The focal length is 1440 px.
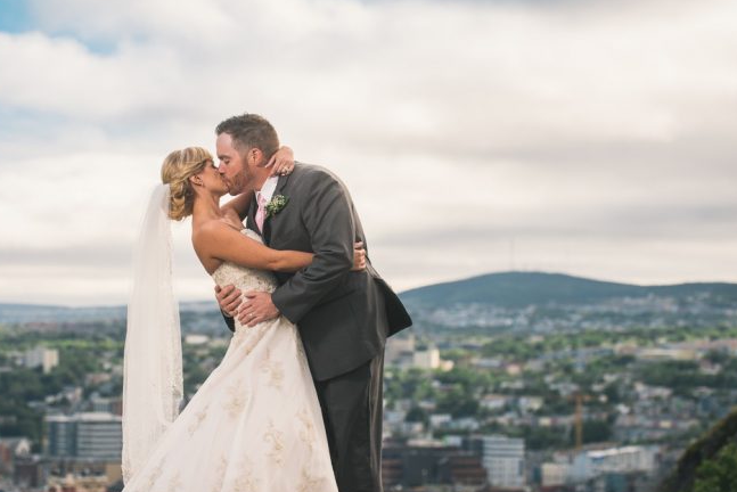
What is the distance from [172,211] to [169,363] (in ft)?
3.16

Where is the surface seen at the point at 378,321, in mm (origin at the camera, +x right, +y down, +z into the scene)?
(55, 410, 7793)

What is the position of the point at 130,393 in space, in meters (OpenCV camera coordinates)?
(-1.37, 0.85, 8.21)

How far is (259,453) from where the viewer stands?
24.2 feet

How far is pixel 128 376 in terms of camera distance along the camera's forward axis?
27.1 ft

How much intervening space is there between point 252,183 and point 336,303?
0.80 metres

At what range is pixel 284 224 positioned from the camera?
7798mm

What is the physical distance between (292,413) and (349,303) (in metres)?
0.68

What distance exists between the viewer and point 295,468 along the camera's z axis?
7.43 meters

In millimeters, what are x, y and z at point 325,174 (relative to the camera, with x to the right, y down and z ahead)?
(-233, -381, 7718)

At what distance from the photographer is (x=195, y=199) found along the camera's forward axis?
7.90 meters

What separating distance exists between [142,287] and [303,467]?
1660mm

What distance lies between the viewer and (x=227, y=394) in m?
7.62

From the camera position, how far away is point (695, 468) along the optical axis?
92.2 feet

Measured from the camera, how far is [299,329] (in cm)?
781

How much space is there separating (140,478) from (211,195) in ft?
5.20

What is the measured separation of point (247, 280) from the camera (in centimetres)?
782

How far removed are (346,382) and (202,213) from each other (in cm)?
122
